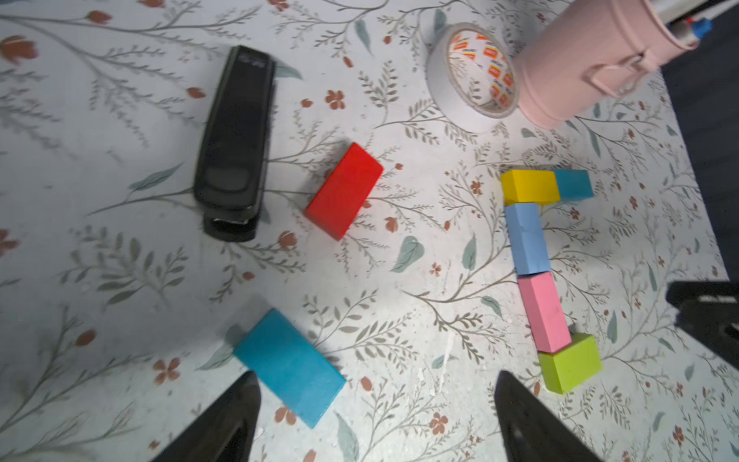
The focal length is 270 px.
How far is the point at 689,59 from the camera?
0.48m

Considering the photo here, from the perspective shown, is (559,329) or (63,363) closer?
(63,363)

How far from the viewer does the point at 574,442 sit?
6.4 centimetres

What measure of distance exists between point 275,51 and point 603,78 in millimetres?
279

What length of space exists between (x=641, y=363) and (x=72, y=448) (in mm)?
466

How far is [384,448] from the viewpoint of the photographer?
17.7cm

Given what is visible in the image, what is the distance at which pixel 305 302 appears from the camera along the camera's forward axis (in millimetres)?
176

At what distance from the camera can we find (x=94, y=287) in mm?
141

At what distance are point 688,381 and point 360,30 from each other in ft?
1.70

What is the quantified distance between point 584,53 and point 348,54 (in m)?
0.21

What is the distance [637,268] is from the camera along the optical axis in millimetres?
324

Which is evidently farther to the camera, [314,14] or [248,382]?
[314,14]

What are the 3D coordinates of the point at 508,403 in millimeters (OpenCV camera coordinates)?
(44, 51, 85)

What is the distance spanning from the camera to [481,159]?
0.856ft

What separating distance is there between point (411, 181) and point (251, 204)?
5.22 inches

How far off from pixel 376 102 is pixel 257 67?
10.0cm

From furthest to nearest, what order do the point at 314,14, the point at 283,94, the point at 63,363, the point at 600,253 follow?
1. the point at 600,253
2. the point at 314,14
3. the point at 283,94
4. the point at 63,363

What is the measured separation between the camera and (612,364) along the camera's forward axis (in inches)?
10.78

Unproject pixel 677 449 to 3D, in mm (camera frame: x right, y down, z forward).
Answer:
(331, 220, 284)

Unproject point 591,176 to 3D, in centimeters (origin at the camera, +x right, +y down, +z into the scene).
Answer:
(27.1, -6.2, 32.5)

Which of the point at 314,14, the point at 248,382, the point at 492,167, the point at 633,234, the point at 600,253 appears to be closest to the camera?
the point at 248,382

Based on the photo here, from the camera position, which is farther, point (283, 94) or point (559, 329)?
point (559, 329)

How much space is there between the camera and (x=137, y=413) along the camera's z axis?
137mm
